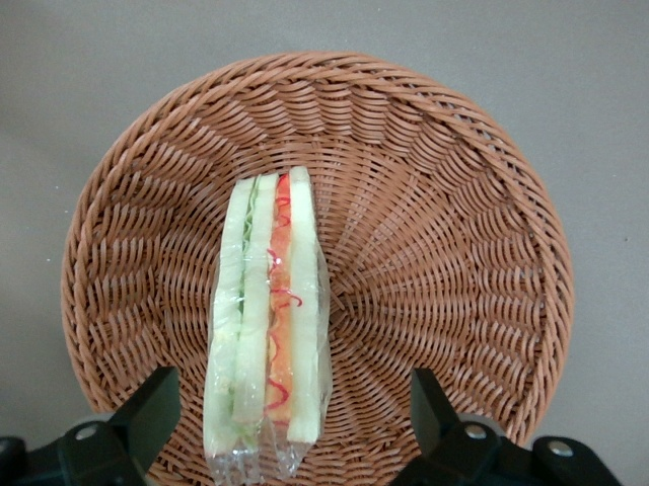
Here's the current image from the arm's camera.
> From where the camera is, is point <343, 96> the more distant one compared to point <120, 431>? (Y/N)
Y
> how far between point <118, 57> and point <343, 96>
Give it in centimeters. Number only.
15.7
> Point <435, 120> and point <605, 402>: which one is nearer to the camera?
point <435, 120>
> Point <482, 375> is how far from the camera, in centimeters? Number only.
25.6
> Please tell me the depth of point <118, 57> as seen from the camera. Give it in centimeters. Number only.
25.6
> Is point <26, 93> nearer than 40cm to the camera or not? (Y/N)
Y
